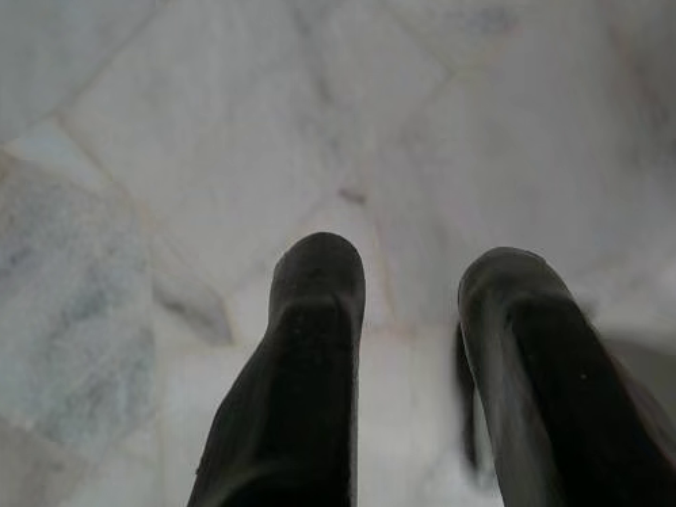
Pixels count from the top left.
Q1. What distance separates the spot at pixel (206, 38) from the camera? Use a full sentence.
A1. The camera depth at the spot at pixel (206, 38) is 649 millimetres.

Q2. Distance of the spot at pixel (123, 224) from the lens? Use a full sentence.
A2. The distance from the camera to the spot at pixel (123, 224) is 683 millimetres.

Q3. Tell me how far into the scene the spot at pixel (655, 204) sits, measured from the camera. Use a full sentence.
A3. The spot at pixel (655, 204) lies at roughly 571 millimetres from the camera.

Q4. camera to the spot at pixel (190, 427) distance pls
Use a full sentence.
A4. The spot at pixel (190, 427) lies at roughly 677 millimetres from the camera.

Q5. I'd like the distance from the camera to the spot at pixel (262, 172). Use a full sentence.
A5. Measured from the camera, the spot at pixel (262, 172) is 646 millimetres away.

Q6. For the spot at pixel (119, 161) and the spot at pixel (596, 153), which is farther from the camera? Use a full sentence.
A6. Seen from the camera, of the spot at pixel (119, 161) and the spot at pixel (596, 153) the further one is the spot at pixel (119, 161).

